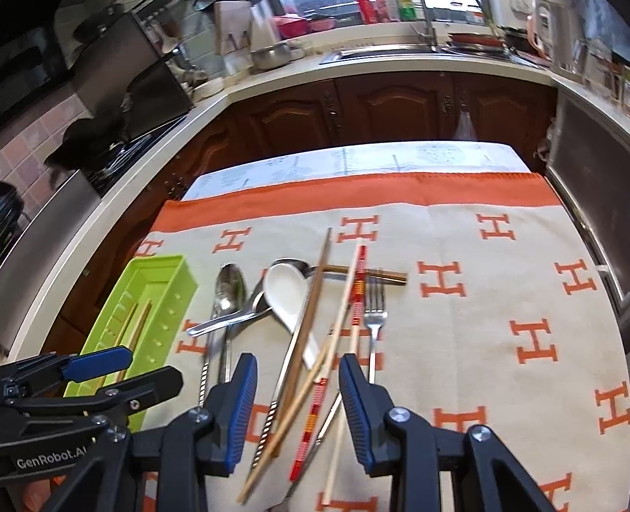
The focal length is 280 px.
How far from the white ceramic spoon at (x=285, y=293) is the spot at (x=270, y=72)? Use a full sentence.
A string stretched from the spot at (x=270, y=72) to the white ceramic spoon at (x=285, y=293) would measure 999 mm.
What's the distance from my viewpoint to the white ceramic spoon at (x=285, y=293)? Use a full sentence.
The distance between the lens and the white ceramic spoon at (x=285, y=293) is 277 mm.
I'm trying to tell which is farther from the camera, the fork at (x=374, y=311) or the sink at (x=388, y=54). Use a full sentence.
Of the fork at (x=374, y=311) and the sink at (x=388, y=54), the more remote from the camera is the sink.
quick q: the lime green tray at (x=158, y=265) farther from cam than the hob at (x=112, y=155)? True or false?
false
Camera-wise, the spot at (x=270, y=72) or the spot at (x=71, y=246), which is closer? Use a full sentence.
Measured from the camera, the closer of the spot at (x=270, y=72) and the spot at (x=71, y=246) is the spot at (x=71, y=246).
